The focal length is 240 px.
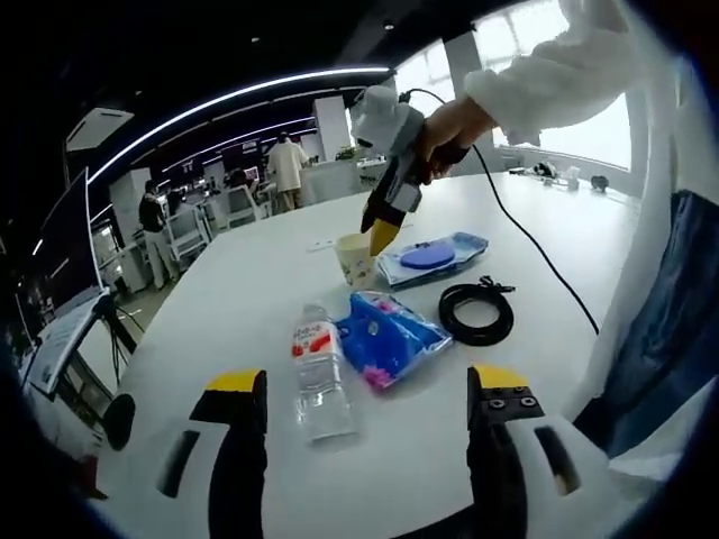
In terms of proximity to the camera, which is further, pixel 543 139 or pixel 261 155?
pixel 261 155

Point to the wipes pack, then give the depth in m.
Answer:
(433, 258), 0.415 m

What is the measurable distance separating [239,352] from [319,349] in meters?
0.170

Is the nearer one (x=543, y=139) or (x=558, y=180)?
(x=558, y=180)

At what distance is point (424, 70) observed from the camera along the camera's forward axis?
2.846 m

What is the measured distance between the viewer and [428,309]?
0.322 metres

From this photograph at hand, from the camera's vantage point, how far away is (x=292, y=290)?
43.1cm

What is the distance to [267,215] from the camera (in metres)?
2.783

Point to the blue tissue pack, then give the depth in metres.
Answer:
[387, 337], 0.263 metres

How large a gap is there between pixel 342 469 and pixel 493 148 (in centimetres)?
315.3

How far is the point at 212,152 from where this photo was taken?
467.3 centimetres

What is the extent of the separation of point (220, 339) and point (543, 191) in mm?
1246

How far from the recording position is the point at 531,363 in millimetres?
201

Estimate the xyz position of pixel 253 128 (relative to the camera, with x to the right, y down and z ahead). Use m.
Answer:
(-2.949, -3.601, 4.884)

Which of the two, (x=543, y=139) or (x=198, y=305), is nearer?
(x=198, y=305)

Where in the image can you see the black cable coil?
[476, 312]

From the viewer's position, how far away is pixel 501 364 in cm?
21.4

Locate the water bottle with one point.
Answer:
[316,371]

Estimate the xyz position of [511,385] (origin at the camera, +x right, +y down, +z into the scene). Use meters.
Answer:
(0.062, 0.051, 0.079)

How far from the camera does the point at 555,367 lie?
183mm

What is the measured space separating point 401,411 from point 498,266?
309mm
